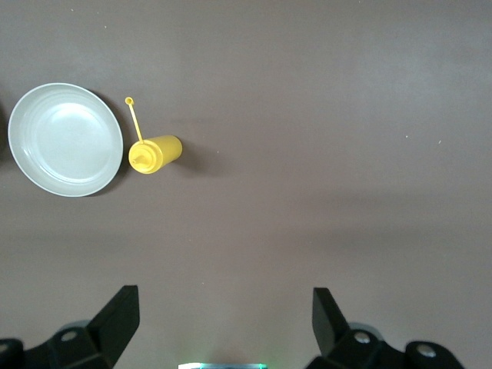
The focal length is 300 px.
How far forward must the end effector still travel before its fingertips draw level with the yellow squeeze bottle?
26.0cm

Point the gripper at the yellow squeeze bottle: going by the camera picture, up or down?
Up

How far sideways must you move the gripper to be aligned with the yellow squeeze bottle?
11.3cm left

